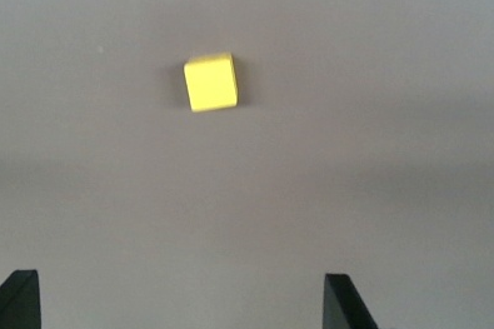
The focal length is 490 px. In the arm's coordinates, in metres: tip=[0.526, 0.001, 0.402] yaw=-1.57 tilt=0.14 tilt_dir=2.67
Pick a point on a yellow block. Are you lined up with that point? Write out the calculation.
Yellow block: at (208, 73)
Going straight down, the gripper lands at: (226, 83)
Offset right in the image ~ -0.019 m
Offset up in the image ~ 0.012 m
Image right, in the arm's axes = (cos(yaw), sin(yaw)) = (cos(-1.57), sin(-1.57)) = (0.001, -1.000)
Image up, in the arm's axes = (-sin(yaw), cos(yaw)) = (1.000, 0.001)
Move = offset right * image right + offset up * image up = -0.019 * (0.001, -1.000) + 0.012 * (1.000, 0.001) = (0.012, 0.019) m
Target = tip + move = (0.526, 0.001) + (0.012, 0.019) = (0.538, 0.020) m
Distance to move = sqrt(0.012**2 + 0.019**2) = 0.022 m
Lined up (within 0.02 m)? 0.022 >= 0.02, so no
